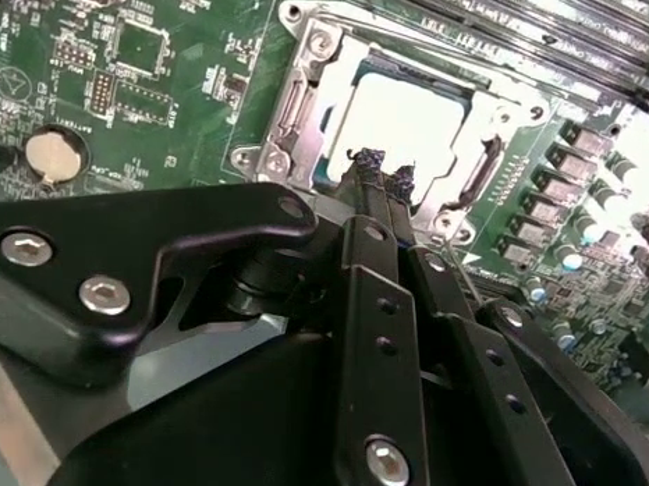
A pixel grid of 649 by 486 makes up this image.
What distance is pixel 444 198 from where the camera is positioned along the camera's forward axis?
21.0 cm

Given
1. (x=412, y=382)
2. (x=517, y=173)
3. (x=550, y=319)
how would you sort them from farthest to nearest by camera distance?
(x=550, y=319) → (x=517, y=173) → (x=412, y=382)

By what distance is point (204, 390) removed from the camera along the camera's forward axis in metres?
0.07

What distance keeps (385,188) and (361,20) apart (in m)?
0.07

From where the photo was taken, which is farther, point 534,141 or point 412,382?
point 534,141

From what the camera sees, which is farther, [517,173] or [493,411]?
[517,173]

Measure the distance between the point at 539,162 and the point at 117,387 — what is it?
0.18m

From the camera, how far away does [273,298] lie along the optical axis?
0.360 feet

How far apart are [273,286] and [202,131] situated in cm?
11.3

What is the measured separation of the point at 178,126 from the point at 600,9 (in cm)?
15.0

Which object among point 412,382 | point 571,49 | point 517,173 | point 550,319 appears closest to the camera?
point 412,382

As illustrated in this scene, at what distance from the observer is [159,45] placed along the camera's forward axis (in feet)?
0.61

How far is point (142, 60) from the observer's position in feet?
0.62

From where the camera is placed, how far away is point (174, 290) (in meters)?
0.10

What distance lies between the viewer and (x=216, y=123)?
0.20m

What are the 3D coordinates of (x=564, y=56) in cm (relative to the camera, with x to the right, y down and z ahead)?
(8.2, -6.4, 18.6)

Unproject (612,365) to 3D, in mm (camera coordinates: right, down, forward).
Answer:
(139, 59, 266)

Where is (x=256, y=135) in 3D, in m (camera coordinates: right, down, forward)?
(-0.025, -0.040, 0.205)

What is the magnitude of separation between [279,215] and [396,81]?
9.8cm

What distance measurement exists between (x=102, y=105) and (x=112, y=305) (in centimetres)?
15.0

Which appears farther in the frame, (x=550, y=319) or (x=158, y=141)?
(x=550, y=319)

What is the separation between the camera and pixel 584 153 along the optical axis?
204 mm

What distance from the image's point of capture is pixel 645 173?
0.21 meters
